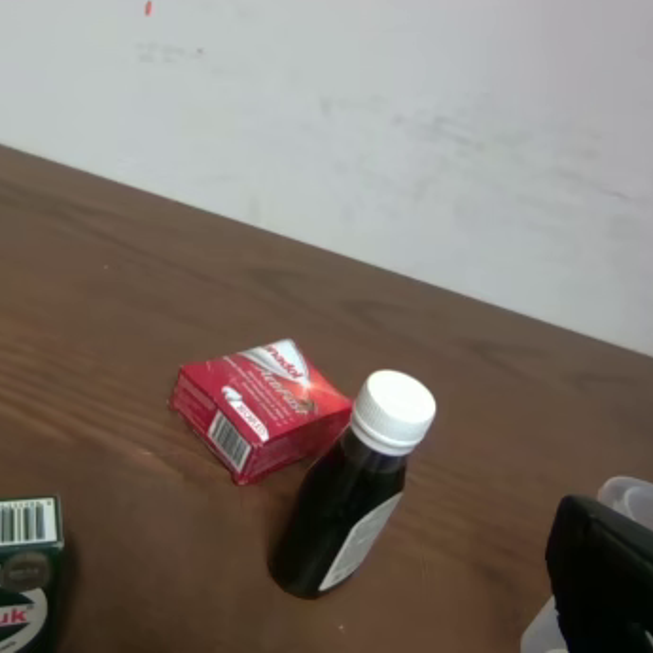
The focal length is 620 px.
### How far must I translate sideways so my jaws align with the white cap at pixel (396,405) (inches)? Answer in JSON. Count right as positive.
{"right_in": 2.4}

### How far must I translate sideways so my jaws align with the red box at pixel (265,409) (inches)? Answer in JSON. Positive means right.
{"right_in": 0.5}

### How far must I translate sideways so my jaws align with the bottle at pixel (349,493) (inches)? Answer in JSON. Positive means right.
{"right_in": 1.8}

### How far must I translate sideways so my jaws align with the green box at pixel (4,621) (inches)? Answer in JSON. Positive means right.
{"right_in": -3.3}

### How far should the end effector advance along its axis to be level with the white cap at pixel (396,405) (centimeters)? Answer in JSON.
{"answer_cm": 13.2}

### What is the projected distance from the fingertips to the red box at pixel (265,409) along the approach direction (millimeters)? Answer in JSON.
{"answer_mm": 205}

